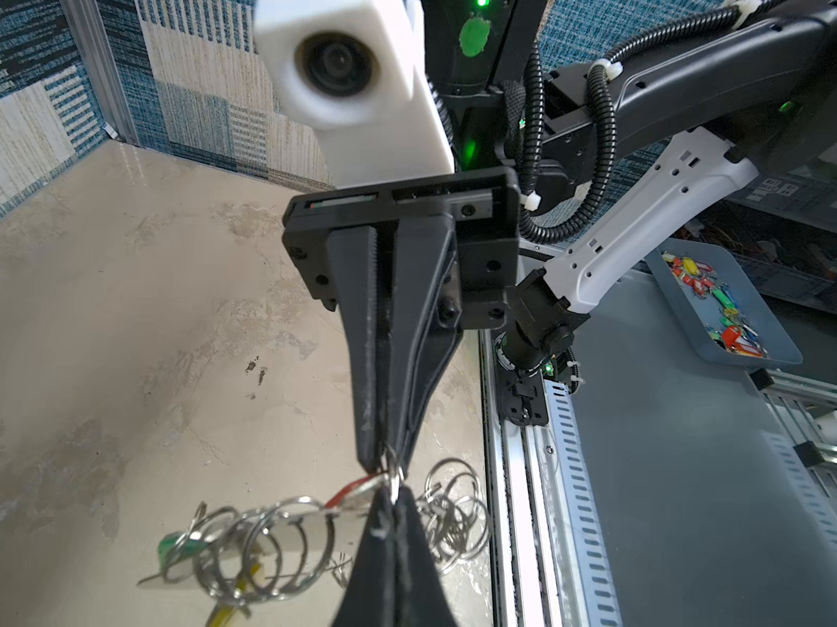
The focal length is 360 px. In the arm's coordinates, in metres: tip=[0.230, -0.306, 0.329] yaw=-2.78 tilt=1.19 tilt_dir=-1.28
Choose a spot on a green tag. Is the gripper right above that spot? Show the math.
Green tag: pixel (476, 29)
Spot straight below the gripper: (325, 595)
Error right in the image ≈ 0.030 m
Error up in the image ≈ 0.168 m
Image right, in the arm's axes = (cos(yaw), sin(yaw)) = (cos(-2.78), sin(-2.78)) = (-0.935, -0.354)
Image up, in the arm's axes = (-sin(yaw), cos(yaw)) = (0.354, -0.935)
Move = error right * image right + error up * image up = 0.030 * (-0.935, -0.354) + 0.168 * (0.354, -0.935) = (0.031, -0.168) m
New position = tip + move = (0.230, -0.306) + (0.031, -0.168) = (0.261, -0.474) m
Length of the move = sqrt(0.031^2 + (-0.168)^2) = 0.171 m
Lined up (within 0.02 m)? 0.171 >= 0.02, so no
